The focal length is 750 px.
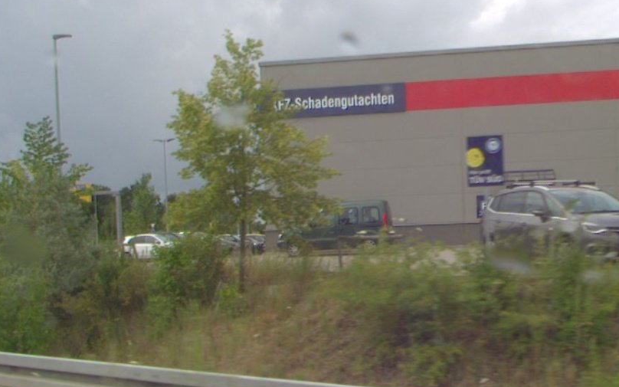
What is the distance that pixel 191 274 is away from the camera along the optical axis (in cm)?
1706

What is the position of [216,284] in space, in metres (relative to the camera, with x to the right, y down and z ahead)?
(-2.10, 2.05, 17.76)

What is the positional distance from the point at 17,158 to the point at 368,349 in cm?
1533

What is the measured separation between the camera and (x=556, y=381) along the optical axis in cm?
988

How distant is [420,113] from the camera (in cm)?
2790

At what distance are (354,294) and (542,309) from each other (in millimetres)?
2745

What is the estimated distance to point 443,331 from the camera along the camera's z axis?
10.5 meters

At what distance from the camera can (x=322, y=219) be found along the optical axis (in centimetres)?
1572

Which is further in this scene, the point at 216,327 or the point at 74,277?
the point at 74,277

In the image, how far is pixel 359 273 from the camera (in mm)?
10920

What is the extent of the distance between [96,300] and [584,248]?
11.4 meters

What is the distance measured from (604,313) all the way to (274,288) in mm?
7619

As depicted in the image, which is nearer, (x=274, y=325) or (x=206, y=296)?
(x=274, y=325)

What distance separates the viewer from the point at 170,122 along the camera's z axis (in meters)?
14.5

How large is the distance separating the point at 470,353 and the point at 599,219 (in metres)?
4.02

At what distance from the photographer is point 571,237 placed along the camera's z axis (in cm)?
1316

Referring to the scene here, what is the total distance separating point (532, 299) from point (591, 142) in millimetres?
16471

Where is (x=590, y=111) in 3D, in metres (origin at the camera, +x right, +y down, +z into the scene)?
(10.09, -2.87, 26.26)

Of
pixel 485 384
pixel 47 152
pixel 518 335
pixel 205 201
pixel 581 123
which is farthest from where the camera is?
pixel 581 123

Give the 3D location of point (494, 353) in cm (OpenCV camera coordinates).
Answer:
(273, 227, 1071)

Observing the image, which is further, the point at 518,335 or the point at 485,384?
the point at 518,335

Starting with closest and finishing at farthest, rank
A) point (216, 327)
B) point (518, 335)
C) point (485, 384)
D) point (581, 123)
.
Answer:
1. point (485, 384)
2. point (518, 335)
3. point (216, 327)
4. point (581, 123)

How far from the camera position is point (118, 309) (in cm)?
1876
